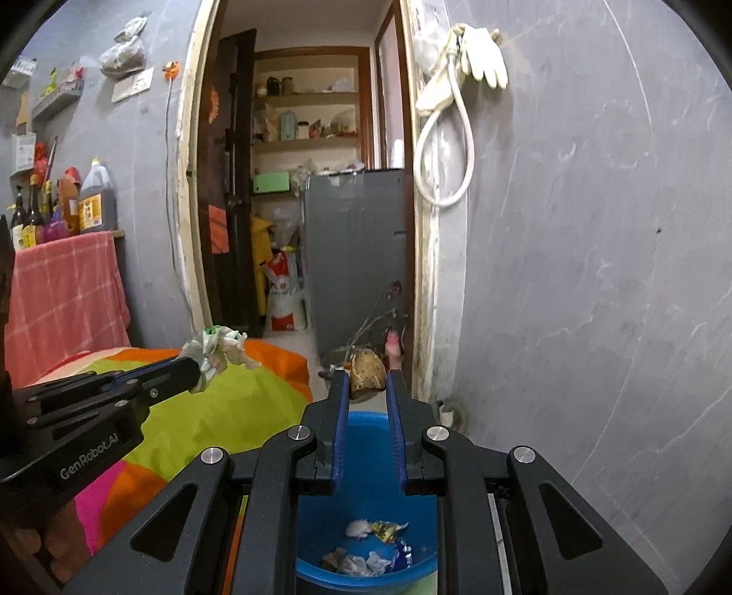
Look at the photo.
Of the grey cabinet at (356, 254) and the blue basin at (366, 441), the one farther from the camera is the grey cabinet.
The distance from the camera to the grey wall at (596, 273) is 365 mm.
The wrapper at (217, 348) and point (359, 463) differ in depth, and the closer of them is the wrapper at (217, 348).
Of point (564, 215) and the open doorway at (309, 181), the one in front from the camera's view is point (564, 215).
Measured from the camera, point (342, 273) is 1172 mm away.
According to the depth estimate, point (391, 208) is 1143 mm from the camera.
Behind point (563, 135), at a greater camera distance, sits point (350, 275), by 808 mm.
